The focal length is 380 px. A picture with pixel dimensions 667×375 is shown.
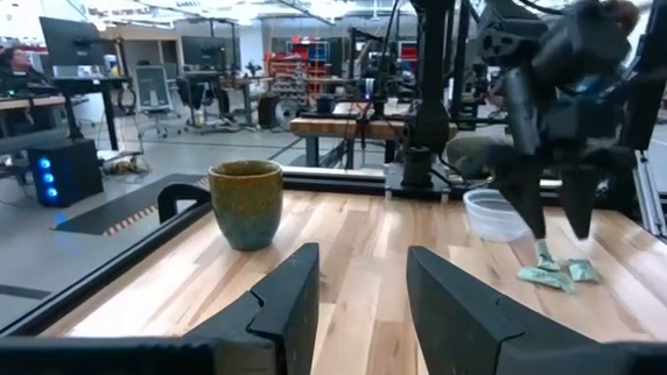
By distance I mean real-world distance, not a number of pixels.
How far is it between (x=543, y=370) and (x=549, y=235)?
2.044 ft

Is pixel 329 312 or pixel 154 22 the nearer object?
pixel 329 312

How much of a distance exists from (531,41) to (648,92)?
1.102 feet

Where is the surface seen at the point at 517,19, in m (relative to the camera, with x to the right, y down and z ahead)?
(0.224, -0.205, 0.463)

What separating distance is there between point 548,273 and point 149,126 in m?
5.886

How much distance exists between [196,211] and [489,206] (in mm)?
488

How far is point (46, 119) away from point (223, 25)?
8.541 ft

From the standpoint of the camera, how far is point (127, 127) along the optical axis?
5.264m

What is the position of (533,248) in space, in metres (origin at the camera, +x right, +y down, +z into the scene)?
(0.288, 0.088, 0.539)

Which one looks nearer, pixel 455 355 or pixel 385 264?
pixel 455 355

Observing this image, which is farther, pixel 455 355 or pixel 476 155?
pixel 476 155

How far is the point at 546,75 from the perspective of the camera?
1.345 feet

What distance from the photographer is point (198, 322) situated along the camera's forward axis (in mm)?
390

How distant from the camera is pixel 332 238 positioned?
1.904ft

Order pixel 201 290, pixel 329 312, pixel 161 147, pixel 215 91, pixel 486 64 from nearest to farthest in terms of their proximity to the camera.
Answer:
pixel 329 312
pixel 201 290
pixel 486 64
pixel 161 147
pixel 215 91

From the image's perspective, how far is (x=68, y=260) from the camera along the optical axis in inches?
91.49

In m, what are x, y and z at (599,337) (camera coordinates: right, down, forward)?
(0.261, 0.147, 0.360)

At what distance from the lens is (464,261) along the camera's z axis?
50.7 centimetres

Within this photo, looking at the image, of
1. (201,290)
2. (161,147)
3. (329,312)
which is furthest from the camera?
(161,147)

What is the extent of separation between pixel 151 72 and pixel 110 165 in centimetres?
143.0

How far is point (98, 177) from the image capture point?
350.1 centimetres

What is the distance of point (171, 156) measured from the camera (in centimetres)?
441.1

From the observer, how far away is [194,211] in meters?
0.656
